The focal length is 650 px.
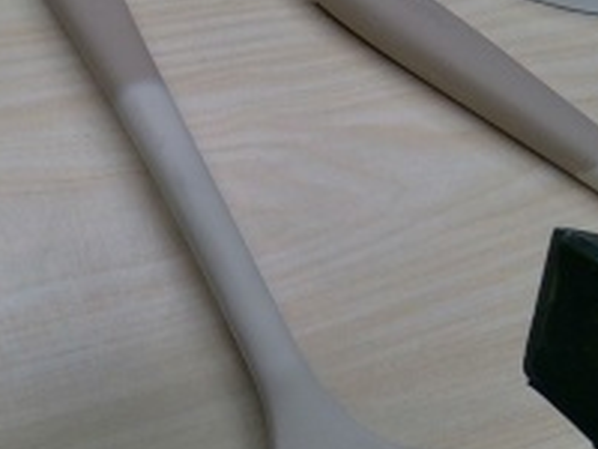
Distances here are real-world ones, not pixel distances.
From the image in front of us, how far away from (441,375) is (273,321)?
0.050 meters

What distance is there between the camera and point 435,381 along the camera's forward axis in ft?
0.594

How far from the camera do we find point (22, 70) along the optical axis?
19.3 centimetres

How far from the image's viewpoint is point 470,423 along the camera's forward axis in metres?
0.178

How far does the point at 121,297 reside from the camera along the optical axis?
16.9 cm

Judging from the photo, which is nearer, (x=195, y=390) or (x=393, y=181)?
(x=195, y=390)

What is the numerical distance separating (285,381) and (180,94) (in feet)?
0.317

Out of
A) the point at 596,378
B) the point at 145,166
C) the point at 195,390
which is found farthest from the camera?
the point at 145,166

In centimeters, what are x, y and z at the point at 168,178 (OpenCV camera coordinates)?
(-3.6, -1.3, 17.4)

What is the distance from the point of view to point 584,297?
95 mm

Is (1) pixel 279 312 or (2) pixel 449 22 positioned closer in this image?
(1) pixel 279 312

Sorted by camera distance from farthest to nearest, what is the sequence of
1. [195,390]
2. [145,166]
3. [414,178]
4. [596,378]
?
1. [414,178]
2. [145,166]
3. [195,390]
4. [596,378]

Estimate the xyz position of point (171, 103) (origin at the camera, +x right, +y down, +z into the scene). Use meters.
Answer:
(-0.036, -0.034, 0.183)

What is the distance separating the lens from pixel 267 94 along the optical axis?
0.211 meters

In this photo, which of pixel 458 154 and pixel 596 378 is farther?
pixel 458 154

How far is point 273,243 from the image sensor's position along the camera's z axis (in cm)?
18.8

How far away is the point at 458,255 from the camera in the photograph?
201 mm

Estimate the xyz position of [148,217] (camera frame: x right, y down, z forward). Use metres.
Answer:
(-0.043, -0.002, 0.182)

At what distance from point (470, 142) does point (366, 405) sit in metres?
0.094

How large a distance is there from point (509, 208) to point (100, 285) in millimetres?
126

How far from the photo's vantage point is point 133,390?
159 millimetres

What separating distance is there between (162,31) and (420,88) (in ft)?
0.285

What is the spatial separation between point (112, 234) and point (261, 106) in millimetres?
65
